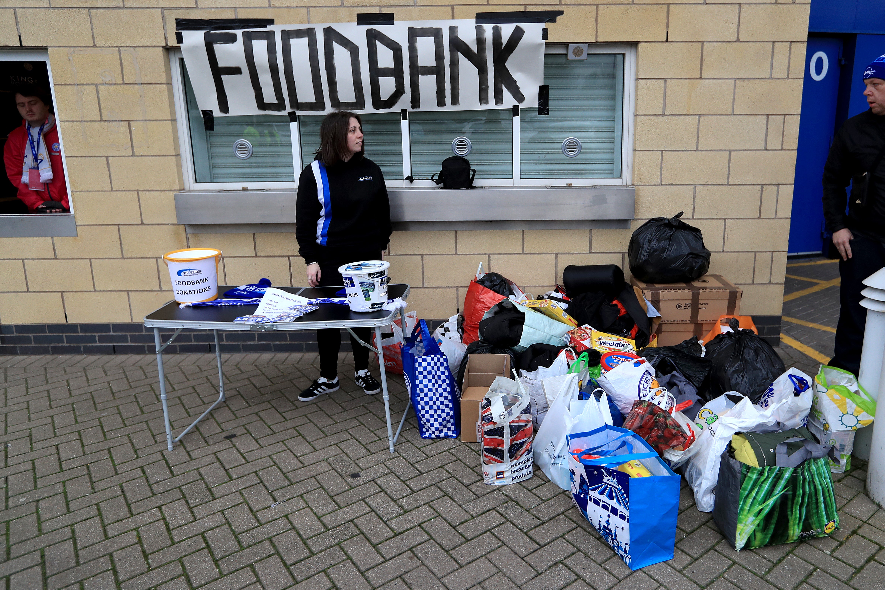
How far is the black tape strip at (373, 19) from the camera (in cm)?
423.8
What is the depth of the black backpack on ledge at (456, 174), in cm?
452.0
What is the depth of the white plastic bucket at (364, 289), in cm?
311.7
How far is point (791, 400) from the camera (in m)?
2.982
